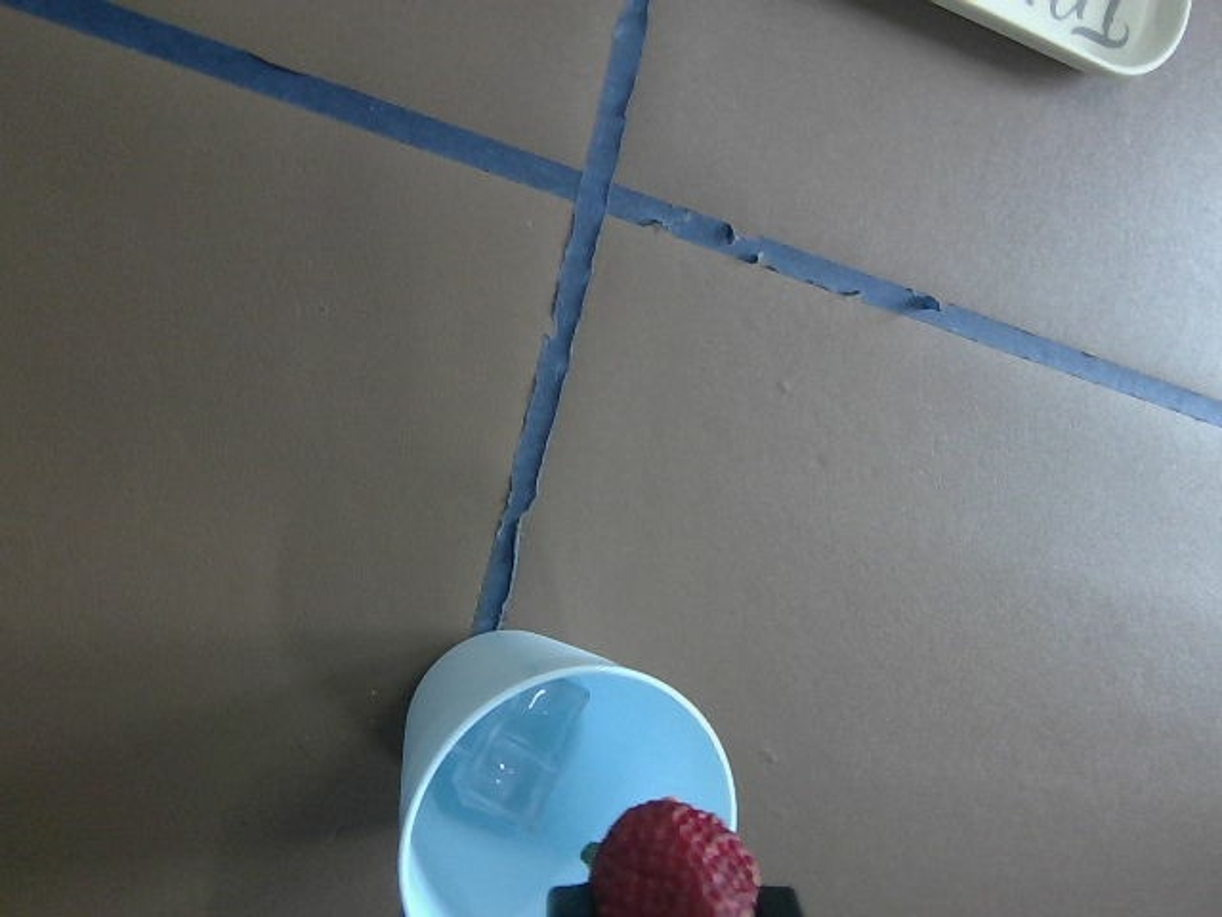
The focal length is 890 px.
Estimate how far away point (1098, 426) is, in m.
0.34
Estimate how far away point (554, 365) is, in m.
0.27
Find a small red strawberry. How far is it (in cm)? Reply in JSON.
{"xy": [669, 860], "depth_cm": 14.8}
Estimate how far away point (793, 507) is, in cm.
30.2
